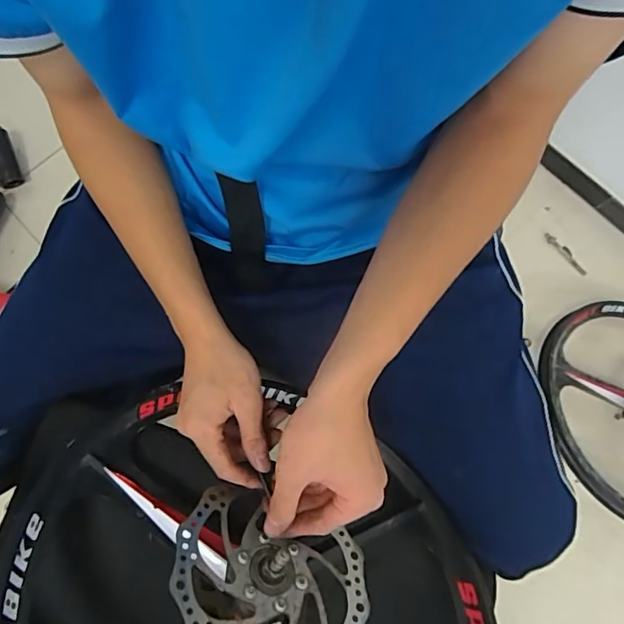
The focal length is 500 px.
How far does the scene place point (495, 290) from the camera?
1.699ft

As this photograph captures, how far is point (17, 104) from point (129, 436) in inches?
37.98

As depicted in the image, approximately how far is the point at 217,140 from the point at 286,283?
19.9 centimetres

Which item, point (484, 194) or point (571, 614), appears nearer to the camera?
point (484, 194)

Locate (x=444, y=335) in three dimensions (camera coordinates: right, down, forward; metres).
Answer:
(0.122, 0.022, 0.509)

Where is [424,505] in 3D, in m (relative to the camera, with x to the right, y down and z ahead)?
(0.105, 0.192, 0.523)

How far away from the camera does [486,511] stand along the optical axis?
0.505m

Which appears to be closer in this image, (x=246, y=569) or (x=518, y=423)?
(x=246, y=569)

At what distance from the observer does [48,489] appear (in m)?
0.410

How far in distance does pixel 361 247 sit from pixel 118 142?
243 mm

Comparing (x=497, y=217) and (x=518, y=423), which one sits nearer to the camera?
(x=497, y=217)

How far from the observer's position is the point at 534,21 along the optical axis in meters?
0.263

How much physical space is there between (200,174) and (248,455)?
250 millimetres

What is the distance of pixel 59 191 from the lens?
3.362 feet

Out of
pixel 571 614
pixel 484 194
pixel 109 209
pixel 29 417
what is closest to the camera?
pixel 484 194

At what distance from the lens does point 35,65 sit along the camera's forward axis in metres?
0.331

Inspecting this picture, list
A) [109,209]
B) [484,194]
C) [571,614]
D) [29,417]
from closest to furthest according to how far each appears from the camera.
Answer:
[484,194] < [109,209] < [29,417] < [571,614]

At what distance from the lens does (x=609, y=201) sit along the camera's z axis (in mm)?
1135

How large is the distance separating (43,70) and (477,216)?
12.88 inches

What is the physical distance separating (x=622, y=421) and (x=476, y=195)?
91.4cm

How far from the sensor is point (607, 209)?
3.754 ft

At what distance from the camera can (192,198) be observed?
450 millimetres

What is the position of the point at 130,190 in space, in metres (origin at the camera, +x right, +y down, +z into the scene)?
(-0.155, -0.103, 0.397)
